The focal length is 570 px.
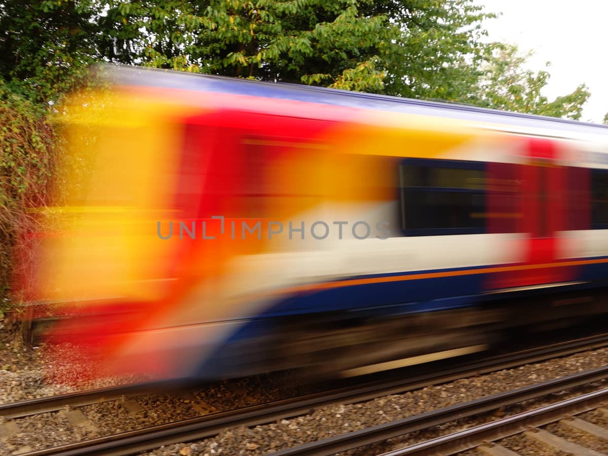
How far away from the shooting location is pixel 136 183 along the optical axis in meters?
4.33

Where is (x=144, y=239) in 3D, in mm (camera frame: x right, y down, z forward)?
(-1219, 89, 4242)

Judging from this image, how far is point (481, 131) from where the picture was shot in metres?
5.98

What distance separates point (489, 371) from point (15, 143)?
667cm

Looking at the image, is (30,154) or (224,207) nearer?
(224,207)

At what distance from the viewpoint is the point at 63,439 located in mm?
4600

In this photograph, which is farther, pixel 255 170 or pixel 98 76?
pixel 98 76

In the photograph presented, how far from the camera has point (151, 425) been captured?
491 cm

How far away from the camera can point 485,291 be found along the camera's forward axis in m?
6.06

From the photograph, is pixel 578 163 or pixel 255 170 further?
pixel 578 163

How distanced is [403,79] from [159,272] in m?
10.8

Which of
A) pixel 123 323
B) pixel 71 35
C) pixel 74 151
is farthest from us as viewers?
pixel 71 35

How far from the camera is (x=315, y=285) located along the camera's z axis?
4.85m

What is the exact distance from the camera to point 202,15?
34.5 ft

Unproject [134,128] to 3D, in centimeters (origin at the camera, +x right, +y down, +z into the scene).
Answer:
(-134, -79, 440)

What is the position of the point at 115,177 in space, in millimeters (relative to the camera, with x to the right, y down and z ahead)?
(-1502, -404, 4429)

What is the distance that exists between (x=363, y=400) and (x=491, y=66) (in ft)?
105

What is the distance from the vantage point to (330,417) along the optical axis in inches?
200

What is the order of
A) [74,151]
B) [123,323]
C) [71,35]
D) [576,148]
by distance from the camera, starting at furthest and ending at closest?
1. [71,35]
2. [576,148]
3. [74,151]
4. [123,323]

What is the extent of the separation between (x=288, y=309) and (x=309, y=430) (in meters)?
1.05

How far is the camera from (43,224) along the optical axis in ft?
23.1

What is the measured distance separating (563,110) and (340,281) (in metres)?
20.5

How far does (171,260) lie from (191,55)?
7.44 meters
